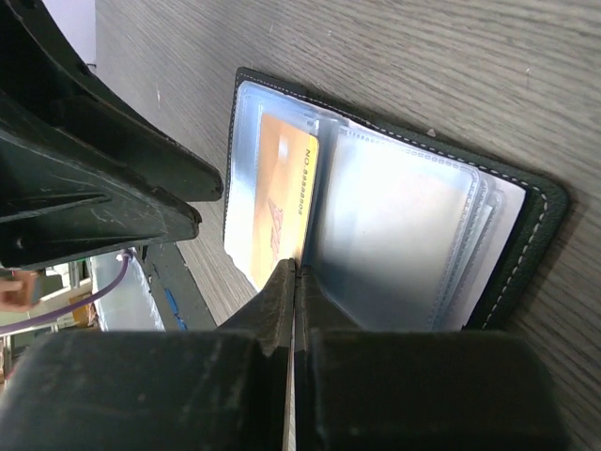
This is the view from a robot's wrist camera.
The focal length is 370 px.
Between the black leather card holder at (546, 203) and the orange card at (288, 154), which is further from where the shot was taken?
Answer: The orange card.
